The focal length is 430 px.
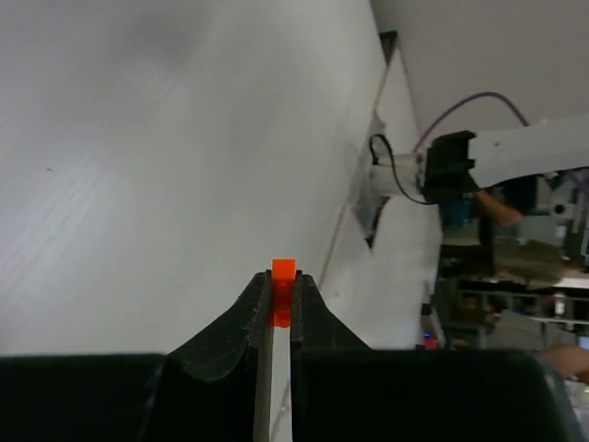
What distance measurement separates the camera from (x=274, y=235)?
434mm

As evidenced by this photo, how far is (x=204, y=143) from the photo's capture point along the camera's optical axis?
0.341 m

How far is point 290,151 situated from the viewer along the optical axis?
46.2 centimetres

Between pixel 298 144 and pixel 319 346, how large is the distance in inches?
16.22

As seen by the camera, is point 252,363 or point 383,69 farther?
point 383,69

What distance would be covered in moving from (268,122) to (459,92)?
58.6 centimetres

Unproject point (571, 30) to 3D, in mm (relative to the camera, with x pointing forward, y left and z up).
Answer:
(708, -467, 321)

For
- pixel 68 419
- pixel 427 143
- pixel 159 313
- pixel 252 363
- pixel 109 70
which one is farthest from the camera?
pixel 427 143

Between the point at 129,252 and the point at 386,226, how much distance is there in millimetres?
561

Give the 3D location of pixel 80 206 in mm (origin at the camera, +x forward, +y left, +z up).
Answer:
(246, 123, 8)

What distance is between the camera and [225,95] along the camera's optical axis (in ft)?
1.193

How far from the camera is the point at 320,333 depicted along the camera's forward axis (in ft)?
0.298

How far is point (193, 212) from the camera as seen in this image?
0.330 m

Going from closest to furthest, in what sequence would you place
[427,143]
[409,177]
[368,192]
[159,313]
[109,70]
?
[109,70] → [159,313] → [409,177] → [368,192] → [427,143]

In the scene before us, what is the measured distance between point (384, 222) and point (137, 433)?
29.16 inches

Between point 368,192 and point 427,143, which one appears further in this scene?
point 427,143

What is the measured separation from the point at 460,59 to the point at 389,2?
0.172 meters

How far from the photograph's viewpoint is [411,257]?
936 mm

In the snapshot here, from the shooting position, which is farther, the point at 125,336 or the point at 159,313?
the point at 159,313

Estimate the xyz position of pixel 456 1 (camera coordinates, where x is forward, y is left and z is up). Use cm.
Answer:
(72.6, -27.7, 37.6)

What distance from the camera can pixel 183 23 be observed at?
0.321 m

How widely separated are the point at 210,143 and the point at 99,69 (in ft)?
0.347

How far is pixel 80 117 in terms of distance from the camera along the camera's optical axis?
247 millimetres
